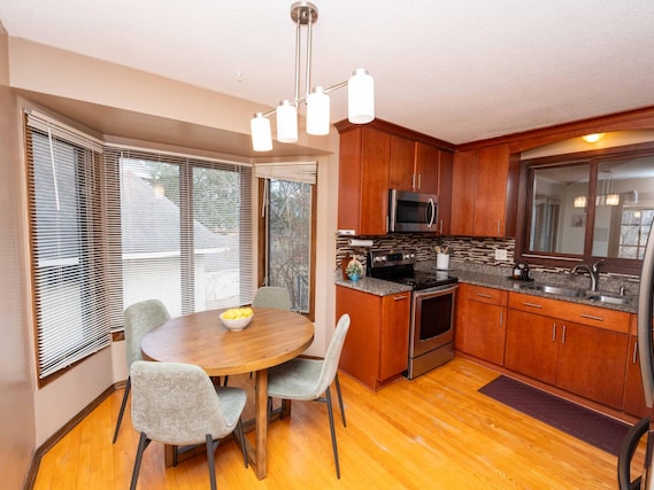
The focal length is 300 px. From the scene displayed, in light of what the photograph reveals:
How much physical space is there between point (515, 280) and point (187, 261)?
131 inches

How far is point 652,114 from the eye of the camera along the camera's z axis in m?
2.27

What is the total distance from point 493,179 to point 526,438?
238 cm

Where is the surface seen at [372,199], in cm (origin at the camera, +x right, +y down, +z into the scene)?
(43, -43, 279)

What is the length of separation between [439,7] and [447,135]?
201cm

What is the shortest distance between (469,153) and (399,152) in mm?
1020

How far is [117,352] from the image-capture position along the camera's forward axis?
98.5 inches

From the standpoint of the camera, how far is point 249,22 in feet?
4.63

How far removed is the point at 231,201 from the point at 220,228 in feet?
0.98

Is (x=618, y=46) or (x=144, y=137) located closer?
(x=618, y=46)

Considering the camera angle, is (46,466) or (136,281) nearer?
(46,466)

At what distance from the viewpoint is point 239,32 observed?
149 centimetres

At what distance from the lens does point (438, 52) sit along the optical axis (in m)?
1.62

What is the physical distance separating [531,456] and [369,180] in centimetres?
229

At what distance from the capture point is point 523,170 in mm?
3308

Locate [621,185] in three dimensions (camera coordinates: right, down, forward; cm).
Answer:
(266, -54, 276)

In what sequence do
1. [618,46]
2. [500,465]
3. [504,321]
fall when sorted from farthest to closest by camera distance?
[504,321] → [500,465] → [618,46]

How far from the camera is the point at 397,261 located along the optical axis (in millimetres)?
3394

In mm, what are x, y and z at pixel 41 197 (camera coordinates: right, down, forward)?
(-1776, -294, 1843)

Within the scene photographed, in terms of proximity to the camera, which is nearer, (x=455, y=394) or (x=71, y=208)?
(x=71, y=208)

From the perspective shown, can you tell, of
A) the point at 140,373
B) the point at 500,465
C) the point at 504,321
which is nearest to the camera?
the point at 140,373

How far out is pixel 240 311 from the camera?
1.96m

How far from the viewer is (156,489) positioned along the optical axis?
1593mm
